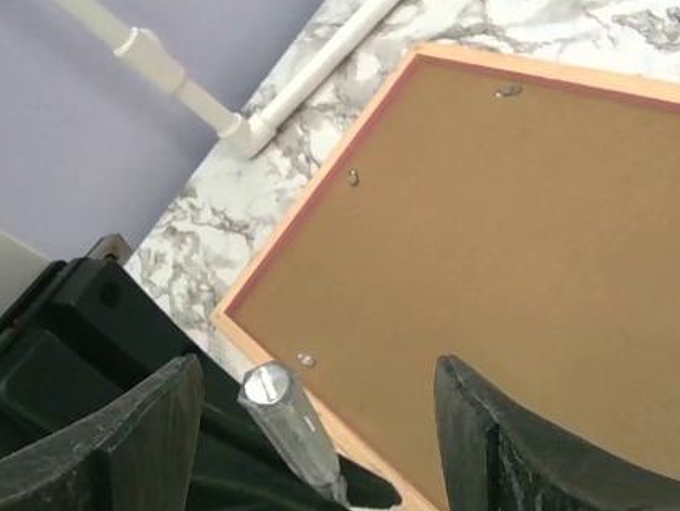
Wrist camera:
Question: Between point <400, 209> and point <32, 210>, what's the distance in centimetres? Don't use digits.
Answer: Forty-six centimetres

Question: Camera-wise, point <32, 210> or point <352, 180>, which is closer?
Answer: Point <352, 180>

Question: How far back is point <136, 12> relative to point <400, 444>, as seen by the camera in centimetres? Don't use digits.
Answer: Thirty-one centimetres

